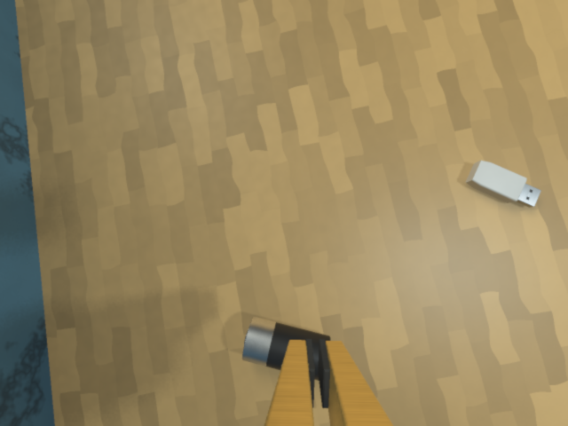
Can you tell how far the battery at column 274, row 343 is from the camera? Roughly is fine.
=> Looks like 0.17 metres.
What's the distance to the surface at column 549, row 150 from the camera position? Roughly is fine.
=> Depth: 0.20 metres.
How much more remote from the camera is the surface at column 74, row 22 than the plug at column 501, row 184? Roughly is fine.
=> Roughly 0.04 metres.
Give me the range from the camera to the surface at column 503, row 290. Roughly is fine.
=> 0.19 metres, roughly.
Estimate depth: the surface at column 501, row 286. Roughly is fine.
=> Estimated at 0.19 metres.
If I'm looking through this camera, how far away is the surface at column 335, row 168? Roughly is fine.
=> Roughly 0.21 metres from the viewpoint.
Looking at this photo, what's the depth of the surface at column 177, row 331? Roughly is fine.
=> I'd say 0.20 metres.
